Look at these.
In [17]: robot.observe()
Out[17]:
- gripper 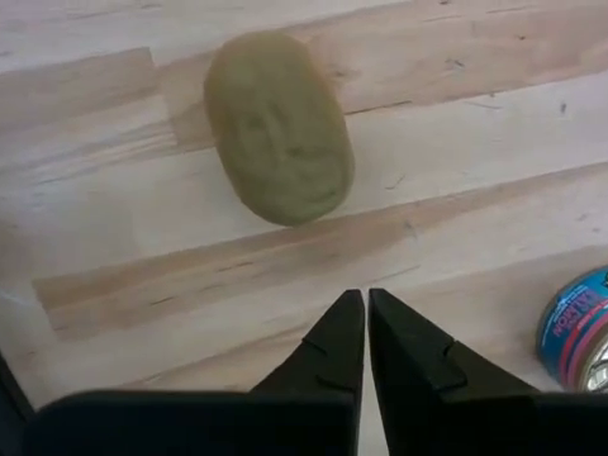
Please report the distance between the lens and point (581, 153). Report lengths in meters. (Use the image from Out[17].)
Approximately 0.193 m.
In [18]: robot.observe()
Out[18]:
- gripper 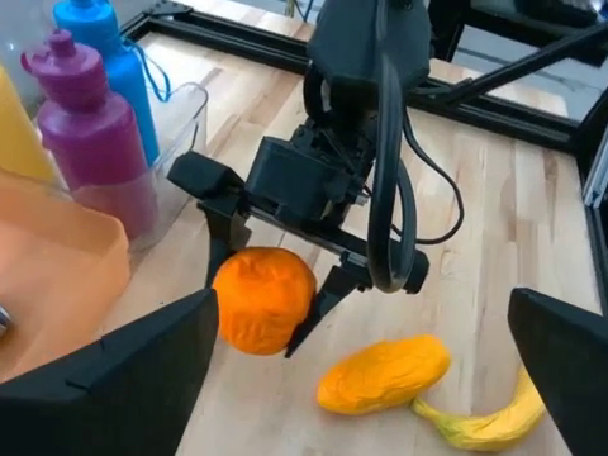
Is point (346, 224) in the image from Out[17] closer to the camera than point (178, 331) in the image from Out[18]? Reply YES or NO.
NO.
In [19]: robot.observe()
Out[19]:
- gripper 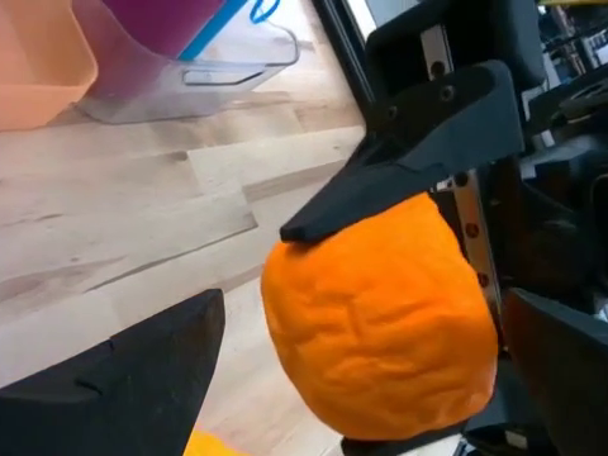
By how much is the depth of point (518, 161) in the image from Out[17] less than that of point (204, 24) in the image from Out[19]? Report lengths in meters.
0.093 m.
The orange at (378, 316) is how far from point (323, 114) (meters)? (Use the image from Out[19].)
Approximately 0.482 m.
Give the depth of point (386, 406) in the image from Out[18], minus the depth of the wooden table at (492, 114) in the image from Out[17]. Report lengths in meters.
0.150 m.
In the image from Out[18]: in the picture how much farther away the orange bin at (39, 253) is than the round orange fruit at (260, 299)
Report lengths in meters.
Approximately 0.150 m.
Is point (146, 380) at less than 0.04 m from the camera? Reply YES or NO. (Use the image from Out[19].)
NO.
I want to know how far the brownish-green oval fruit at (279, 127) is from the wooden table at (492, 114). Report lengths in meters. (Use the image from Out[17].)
Approximately 0.107 m.
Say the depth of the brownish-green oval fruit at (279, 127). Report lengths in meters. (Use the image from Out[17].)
Approximately 0.136 m.
